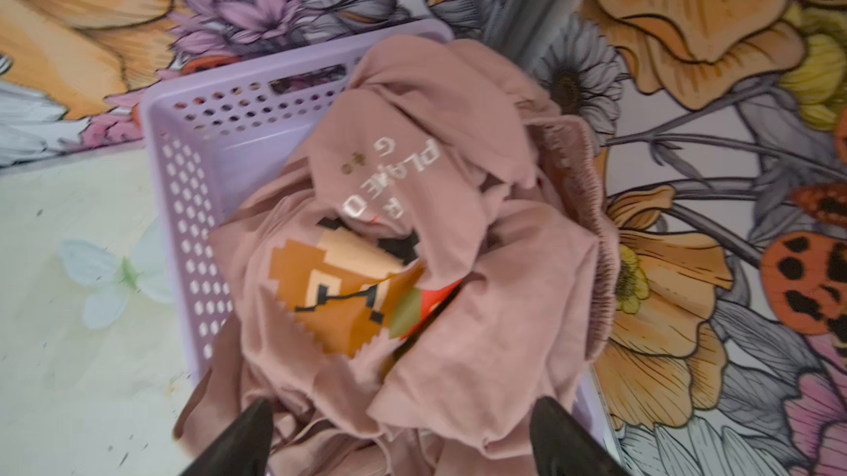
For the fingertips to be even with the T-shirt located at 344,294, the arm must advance 11.1 cm.
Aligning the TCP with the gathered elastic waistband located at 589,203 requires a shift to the right.
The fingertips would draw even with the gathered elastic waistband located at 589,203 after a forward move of 14.4 cm.
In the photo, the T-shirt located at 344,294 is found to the left of the gripper.
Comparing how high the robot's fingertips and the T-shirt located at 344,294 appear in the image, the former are lower.
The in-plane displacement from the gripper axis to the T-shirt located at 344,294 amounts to 3.6 cm left and 4.6 cm down.
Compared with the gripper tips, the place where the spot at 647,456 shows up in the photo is lower.
